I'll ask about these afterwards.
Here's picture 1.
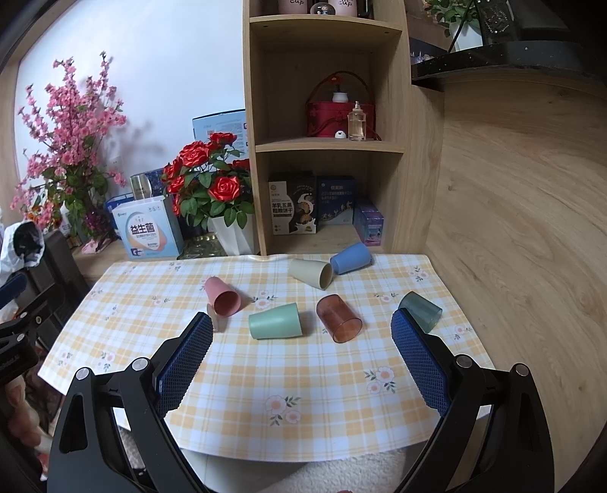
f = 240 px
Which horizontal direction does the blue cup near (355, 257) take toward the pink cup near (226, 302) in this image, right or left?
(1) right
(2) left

2

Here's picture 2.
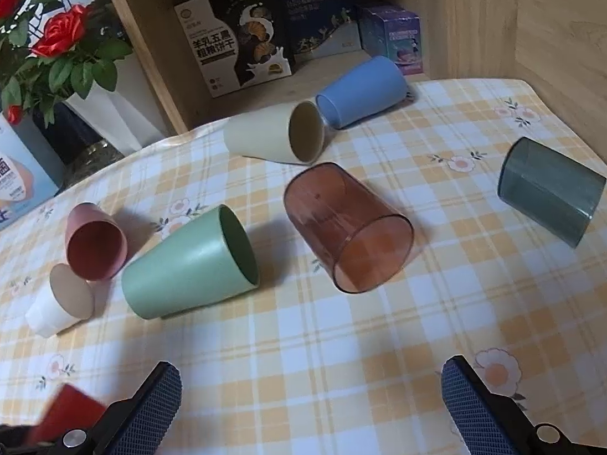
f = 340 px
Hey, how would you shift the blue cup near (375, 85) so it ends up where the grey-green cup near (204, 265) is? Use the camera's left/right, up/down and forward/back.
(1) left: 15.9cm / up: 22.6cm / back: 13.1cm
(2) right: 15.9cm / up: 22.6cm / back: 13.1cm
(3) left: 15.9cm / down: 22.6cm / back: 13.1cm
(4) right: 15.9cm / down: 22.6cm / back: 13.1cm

3

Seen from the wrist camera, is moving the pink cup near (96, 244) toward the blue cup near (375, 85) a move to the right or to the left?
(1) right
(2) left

1

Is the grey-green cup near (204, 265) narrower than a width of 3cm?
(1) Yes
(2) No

2

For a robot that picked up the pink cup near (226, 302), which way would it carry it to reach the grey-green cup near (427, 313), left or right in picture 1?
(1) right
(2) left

1

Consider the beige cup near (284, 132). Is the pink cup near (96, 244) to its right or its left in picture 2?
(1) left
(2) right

1

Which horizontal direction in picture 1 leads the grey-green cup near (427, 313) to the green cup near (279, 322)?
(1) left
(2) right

1

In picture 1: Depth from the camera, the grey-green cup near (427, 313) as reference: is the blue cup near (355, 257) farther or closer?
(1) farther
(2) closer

1

